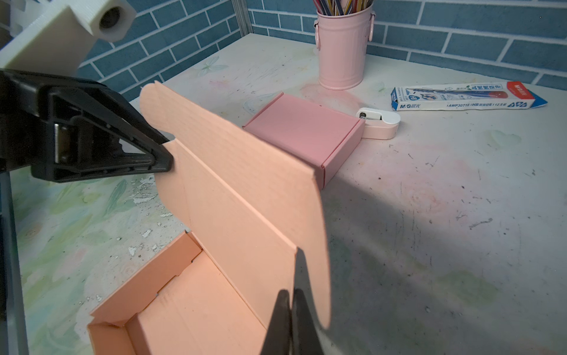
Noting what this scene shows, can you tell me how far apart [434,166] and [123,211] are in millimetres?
457

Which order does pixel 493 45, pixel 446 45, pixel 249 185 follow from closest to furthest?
pixel 249 185
pixel 493 45
pixel 446 45

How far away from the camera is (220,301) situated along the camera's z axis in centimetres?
21.1

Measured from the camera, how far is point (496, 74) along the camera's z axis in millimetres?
381

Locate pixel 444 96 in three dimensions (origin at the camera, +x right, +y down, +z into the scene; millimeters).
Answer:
(256, -137, 327)

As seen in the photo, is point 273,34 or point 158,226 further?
point 273,34

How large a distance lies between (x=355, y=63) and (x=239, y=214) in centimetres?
37.8

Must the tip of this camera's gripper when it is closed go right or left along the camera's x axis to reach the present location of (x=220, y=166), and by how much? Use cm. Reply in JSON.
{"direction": "left", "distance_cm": 3.9}

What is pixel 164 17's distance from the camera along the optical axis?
557mm

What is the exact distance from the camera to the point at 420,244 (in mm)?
218

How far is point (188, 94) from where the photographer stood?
0.501 meters

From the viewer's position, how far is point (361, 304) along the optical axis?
194 mm

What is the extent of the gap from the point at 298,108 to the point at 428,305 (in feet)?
0.919

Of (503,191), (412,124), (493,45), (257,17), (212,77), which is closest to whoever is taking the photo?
(503,191)

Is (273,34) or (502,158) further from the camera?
(273,34)

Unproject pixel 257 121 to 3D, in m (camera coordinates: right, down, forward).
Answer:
(-0.048, -0.095, 0.315)

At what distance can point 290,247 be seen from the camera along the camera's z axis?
86 mm

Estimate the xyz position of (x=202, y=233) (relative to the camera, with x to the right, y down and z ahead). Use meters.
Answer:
(-0.077, 0.040, 0.179)

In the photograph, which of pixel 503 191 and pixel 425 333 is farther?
pixel 503 191

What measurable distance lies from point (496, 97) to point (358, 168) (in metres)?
0.245

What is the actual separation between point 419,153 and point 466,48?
275 mm

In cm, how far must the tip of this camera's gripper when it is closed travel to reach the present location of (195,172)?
10.7

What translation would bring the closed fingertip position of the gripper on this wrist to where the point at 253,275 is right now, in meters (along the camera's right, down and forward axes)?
(-0.021, 0.003, 0.034)

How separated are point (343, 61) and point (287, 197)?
378 millimetres

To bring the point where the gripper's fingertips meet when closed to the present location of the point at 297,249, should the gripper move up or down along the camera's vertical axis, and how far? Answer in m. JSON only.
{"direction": "up", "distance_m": 0.025}

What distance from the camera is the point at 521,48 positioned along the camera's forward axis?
343 mm

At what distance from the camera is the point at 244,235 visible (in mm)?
121
